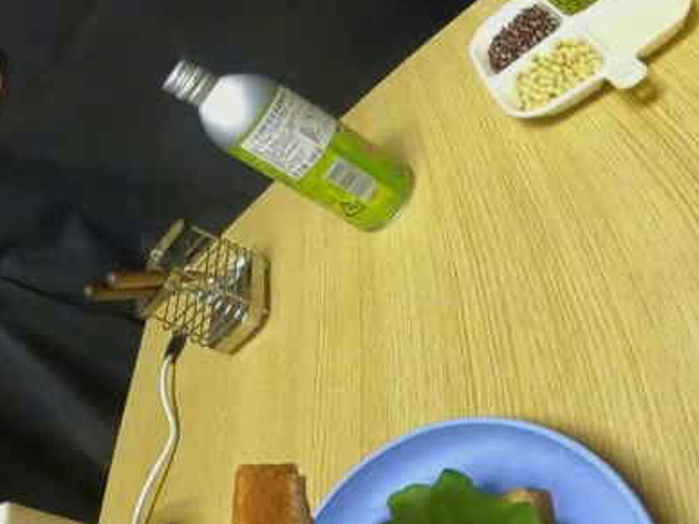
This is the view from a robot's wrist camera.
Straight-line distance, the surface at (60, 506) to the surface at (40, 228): 58.8 cm.
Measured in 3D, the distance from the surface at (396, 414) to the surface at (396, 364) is 3.7 cm.
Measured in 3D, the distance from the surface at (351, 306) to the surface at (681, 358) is 25.0 cm.
